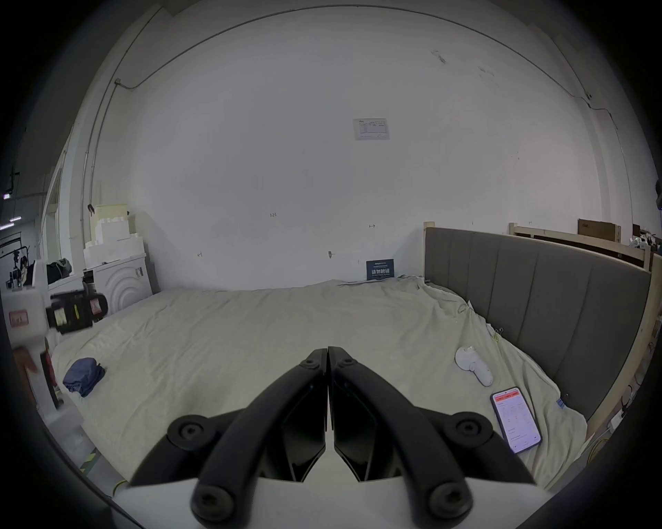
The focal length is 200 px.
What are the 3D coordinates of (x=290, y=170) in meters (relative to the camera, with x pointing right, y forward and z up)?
(-0.259, 1.133, 0.600)

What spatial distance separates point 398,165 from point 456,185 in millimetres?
443

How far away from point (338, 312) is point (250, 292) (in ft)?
2.079

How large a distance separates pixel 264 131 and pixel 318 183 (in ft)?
1.805

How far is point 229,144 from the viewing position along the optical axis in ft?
3.600

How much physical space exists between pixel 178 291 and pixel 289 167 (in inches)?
48.22

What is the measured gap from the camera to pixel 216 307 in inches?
35.43

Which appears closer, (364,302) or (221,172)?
(364,302)

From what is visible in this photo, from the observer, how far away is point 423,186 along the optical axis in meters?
1.119

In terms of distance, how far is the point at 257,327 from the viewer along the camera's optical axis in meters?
0.685

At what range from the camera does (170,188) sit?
3.806 feet

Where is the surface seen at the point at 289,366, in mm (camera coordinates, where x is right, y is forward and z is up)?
(-110, 462, -267)

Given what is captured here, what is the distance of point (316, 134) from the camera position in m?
1.082

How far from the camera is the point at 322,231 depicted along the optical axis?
3.941ft

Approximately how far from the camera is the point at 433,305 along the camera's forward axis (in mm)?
670

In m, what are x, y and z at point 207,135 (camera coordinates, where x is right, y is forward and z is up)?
(-0.942, 1.077, 0.987)

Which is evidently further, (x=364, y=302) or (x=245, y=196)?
(x=245, y=196)

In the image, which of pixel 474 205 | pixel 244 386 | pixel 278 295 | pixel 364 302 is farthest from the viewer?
pixel 474 205

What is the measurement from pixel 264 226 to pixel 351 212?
0.561 m

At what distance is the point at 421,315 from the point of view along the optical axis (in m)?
0.627

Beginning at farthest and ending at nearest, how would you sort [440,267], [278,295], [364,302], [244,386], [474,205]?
[474,205]
[278,295]
[440,267]
[364,302]
[244,386]

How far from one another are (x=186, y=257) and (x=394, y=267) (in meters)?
1.538

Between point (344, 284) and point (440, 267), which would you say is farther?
point (344, 284)
